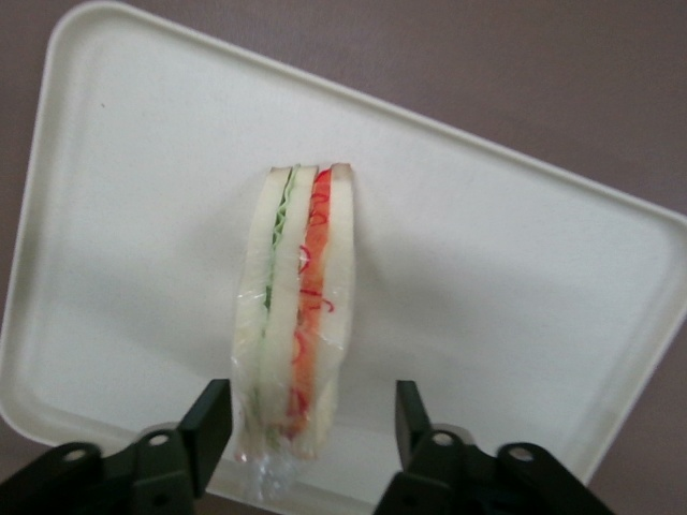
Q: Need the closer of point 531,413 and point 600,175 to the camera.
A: point 600,175
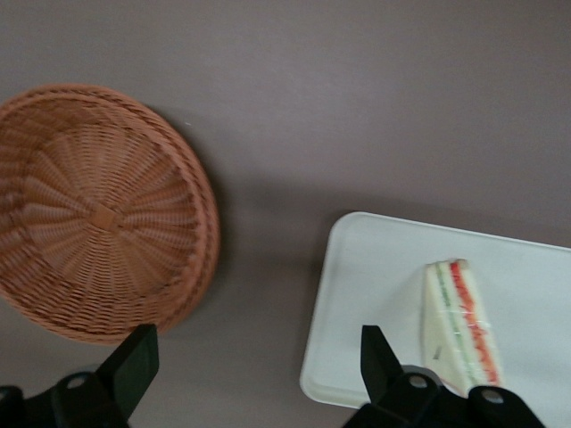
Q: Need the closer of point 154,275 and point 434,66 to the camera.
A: point 434,66
